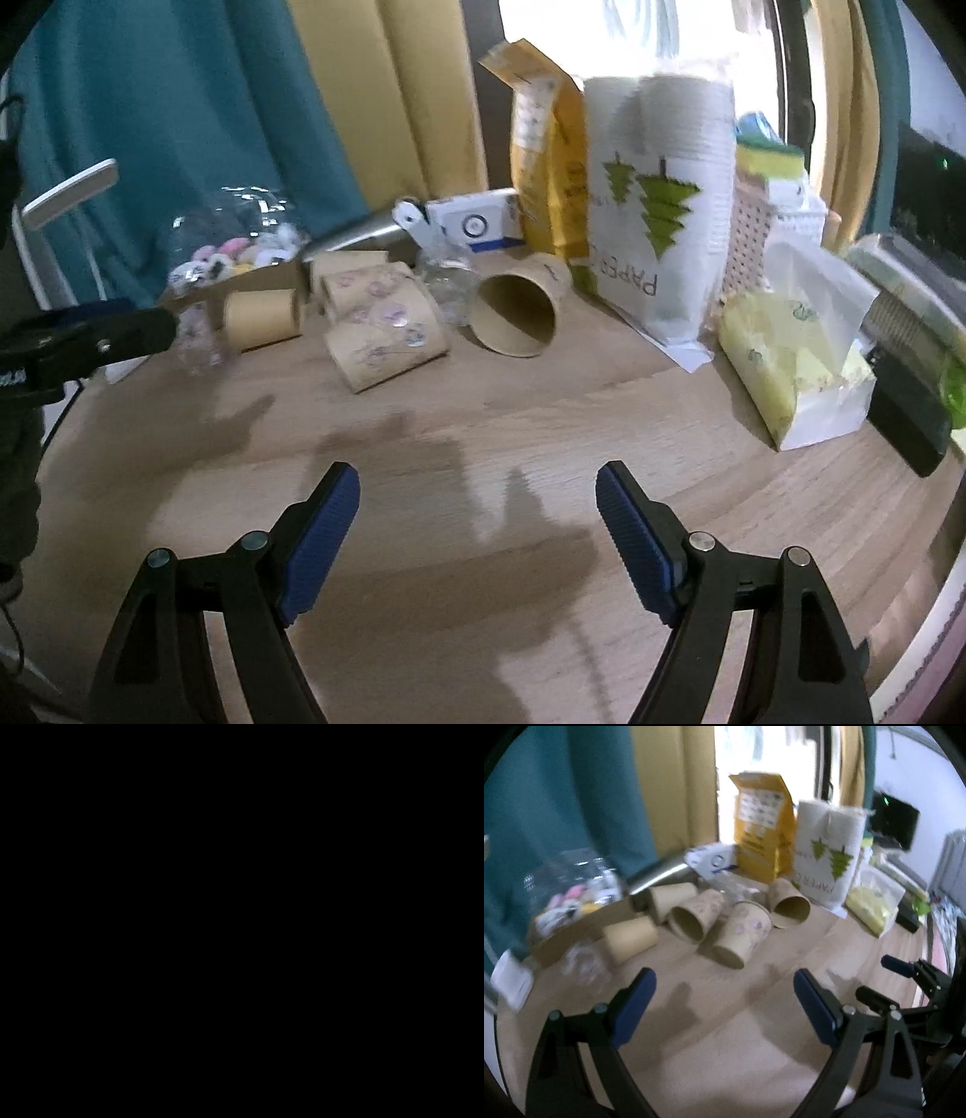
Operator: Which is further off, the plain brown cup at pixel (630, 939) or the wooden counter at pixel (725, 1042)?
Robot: The plain brown cup.
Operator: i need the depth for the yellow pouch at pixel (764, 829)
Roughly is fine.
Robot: 0.35 m.
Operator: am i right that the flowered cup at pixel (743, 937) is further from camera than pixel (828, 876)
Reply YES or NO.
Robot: NO.
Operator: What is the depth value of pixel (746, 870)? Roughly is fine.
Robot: 0.46 m.
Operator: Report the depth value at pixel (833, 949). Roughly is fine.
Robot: 0.29 m.
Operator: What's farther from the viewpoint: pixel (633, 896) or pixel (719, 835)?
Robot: Pixel (719, 835).
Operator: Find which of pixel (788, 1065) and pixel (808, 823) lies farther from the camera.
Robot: Pixel (808, 823).
